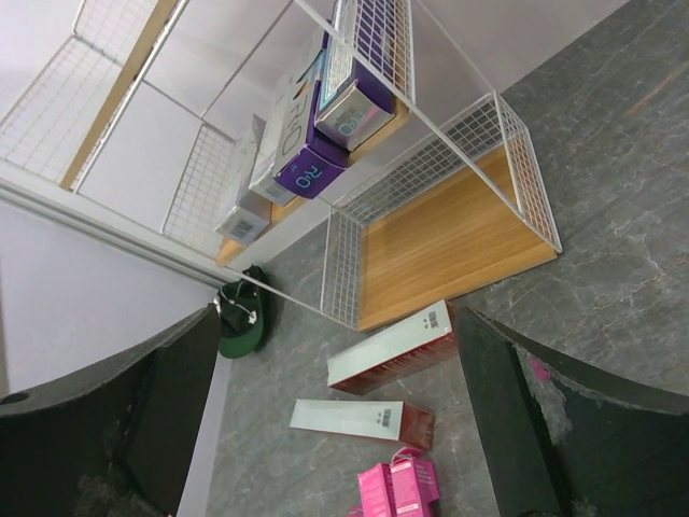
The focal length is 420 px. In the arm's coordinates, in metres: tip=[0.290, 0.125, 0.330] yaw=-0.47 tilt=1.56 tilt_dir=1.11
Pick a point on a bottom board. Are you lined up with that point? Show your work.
Bottom board: at (453, 241)
Spot straight below the gripper: (655, 466)
Offset right in the image: about -0.108 m
Offset up in the image: about 0.286 m
Image right, in the arm's axes = (cos(yaw), sin(yaw)) = (cos(-0.47), sin(-0.47)) = (0.892, -0.453)
Image up, in the arm's axes = (-sin(yaw), cos(yaw)) = (0.453, 0.892)
Move = offset right * image right + offset up * image up = -0.108 * (0.892, -0.453) + 0.286 * (0.453, 0.892) = (0.033, 0.304) m
Goal = tip + move = (0.290, 0.125) + (0.033, 0.304) = (0.323, 0.429) m
Length of the move = sqrt(0.033^2 + 0.304^2) = 0.306 m
Lined up (within 0.02 m)? 0.306 >= 0.02, so no
